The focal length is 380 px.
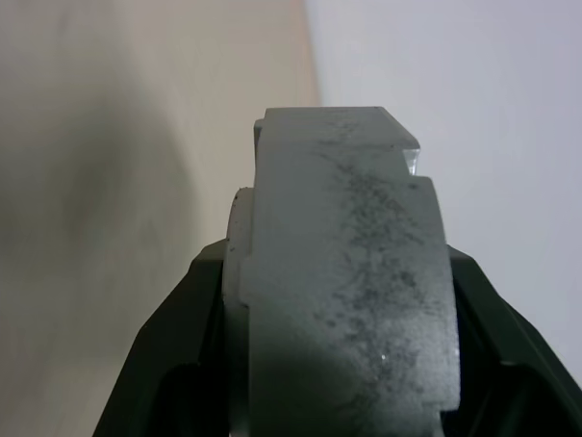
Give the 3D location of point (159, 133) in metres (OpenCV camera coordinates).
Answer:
(-0.062, -0.040, 0.176)

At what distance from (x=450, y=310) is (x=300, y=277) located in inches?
0.97

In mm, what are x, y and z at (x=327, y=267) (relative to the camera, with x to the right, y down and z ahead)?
(6, 8, 61)

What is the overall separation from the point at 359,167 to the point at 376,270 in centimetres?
2.0

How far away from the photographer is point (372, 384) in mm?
56

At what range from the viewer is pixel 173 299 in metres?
0.07

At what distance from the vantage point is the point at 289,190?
0.07 meters

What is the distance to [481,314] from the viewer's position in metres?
0.06

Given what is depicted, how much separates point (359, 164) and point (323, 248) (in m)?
0.02

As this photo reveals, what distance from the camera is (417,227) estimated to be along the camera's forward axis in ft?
0.21

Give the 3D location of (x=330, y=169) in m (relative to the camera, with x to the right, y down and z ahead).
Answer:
(0.007, -0.009, 0.070)

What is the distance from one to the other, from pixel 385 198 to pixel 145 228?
0.12 metres

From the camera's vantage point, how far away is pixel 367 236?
63mm

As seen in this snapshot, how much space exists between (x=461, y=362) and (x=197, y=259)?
5.2 centimetres

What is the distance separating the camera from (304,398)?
0.06 meters

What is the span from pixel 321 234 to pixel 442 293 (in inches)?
0.85

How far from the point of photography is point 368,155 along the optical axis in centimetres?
7.2

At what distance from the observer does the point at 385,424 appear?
0.06m
